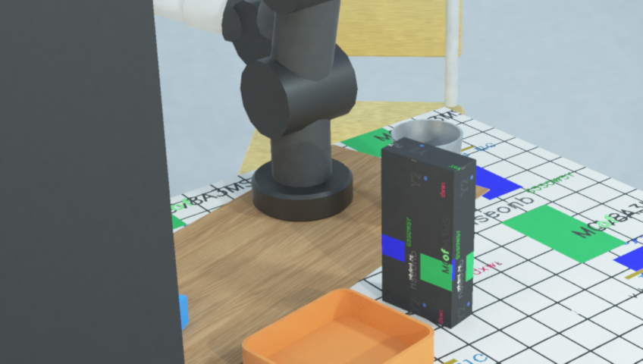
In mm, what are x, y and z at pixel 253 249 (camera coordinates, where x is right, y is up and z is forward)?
(-77, -76, 1430)

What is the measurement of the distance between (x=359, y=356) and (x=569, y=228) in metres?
0.358

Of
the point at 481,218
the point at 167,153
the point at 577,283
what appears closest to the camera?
the point at 577,283

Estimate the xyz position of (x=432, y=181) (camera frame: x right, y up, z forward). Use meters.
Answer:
(0.107, 0.000, 1.216)

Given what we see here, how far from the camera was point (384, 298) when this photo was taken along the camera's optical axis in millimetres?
1319

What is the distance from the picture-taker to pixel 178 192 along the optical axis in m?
3.443

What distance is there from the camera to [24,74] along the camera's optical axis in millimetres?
871

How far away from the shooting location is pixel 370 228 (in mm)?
1467

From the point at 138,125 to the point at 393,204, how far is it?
39.4cm

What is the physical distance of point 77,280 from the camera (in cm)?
95.3

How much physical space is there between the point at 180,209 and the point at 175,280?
20.91 inches

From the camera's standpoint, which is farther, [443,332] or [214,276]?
[214,276]

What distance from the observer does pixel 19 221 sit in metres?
0.909

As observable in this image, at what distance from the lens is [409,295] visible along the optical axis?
1.293 m

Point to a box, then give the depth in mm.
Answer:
(428,230), 1243 mm

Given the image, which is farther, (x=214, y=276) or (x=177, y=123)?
(x=177, y=123)

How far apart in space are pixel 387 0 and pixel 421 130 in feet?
4.040

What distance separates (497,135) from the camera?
1.703m
